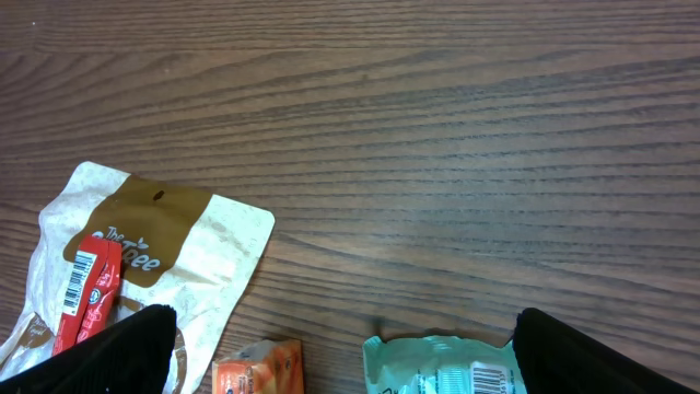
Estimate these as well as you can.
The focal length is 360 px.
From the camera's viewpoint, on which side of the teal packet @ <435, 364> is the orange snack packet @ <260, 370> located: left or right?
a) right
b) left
b

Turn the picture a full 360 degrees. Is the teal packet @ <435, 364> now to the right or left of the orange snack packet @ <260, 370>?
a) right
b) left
a

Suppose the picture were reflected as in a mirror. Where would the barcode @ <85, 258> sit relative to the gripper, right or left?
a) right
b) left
a

